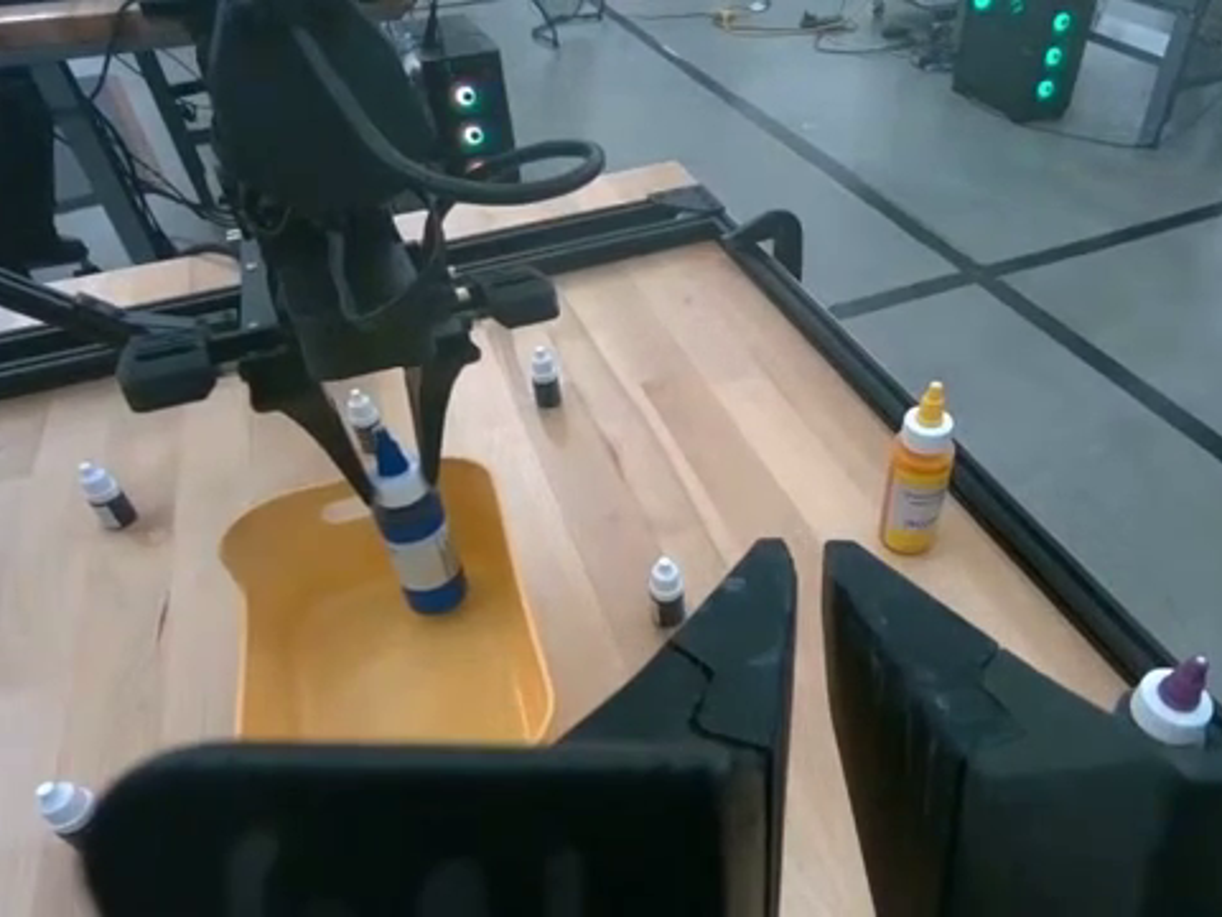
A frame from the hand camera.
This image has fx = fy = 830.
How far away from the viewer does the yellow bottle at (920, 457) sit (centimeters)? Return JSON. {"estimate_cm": 46.5}
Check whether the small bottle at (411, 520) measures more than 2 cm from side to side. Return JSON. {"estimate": true}
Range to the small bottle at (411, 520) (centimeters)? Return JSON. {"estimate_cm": 41.9}
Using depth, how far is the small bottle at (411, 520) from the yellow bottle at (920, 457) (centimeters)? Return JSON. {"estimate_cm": 27.5}
